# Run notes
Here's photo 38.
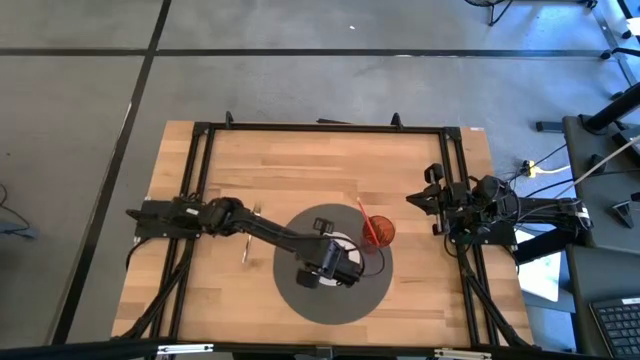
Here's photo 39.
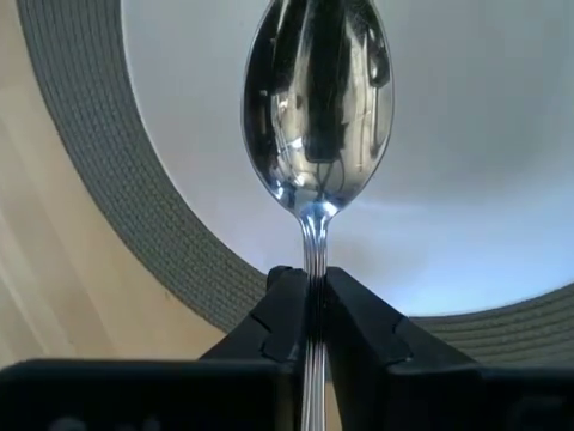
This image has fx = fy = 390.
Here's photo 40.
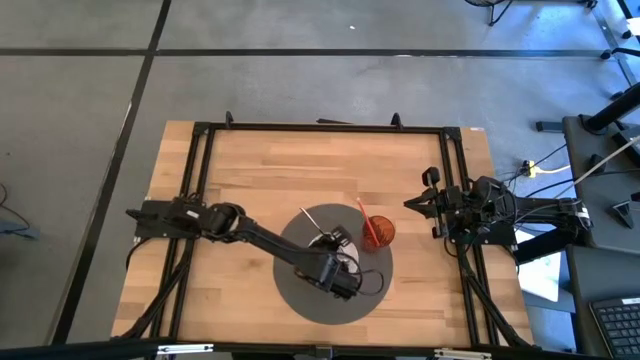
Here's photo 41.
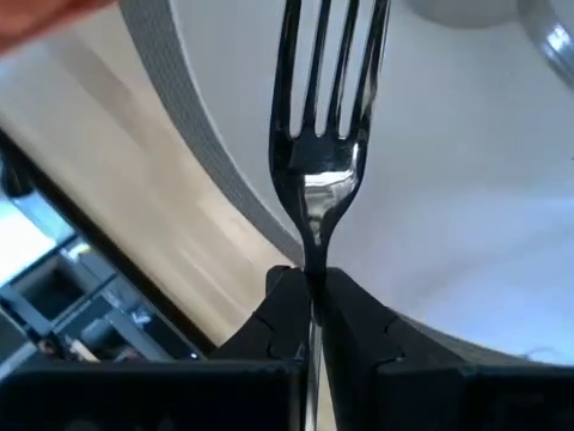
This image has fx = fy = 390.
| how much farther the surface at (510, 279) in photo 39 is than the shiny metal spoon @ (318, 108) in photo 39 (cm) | 8 |
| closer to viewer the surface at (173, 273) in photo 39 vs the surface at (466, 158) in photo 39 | surface at (466, 158) in photo 39 |
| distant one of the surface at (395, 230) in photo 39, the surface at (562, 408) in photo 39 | surface at (395, 230) in photo 39 |
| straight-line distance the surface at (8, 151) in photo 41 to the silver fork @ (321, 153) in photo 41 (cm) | 54 |
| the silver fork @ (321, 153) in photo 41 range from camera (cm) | 10 |
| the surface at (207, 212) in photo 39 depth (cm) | 22 |
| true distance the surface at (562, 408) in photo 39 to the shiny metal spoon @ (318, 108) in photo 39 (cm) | 8 |
